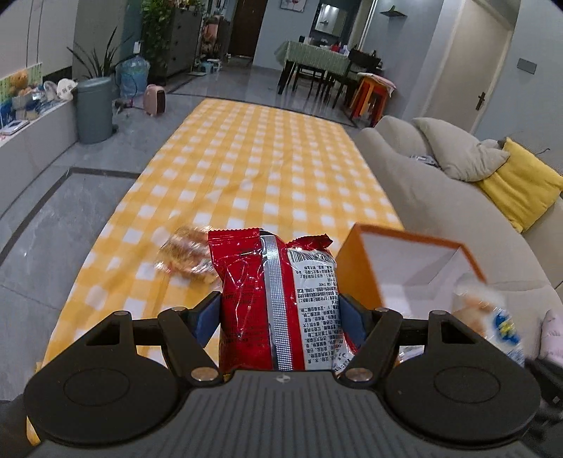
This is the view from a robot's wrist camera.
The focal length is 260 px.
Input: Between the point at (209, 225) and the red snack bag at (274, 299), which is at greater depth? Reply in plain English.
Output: Comparing how far the point at (209, 225) and the red snack bag at (274, 299) are from the camera, the farther is the point at (209, 225).
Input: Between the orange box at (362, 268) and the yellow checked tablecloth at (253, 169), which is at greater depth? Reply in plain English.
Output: Comparing how far the orange box at (362, 268) and the yellow checked tablecloth at (253, 169) are from the camera, the farther is the yellow checked tablecloth.
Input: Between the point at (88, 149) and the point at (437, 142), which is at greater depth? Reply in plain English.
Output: Comparing how far the point at (88, 149) and the point at (437, 142) are from the camera, the farther is the point at (88, 149).
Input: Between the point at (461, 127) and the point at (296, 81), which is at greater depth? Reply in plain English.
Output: Comparing how far the point at (461, 127) and the point at (296, 81) are from the camera, the farther is the point at (296, 81).
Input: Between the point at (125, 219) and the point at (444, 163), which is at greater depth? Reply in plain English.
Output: Comparing how far the point at (125, 219) and the point at (444, 163) are from the camera, the farther is the point at (444, 163).
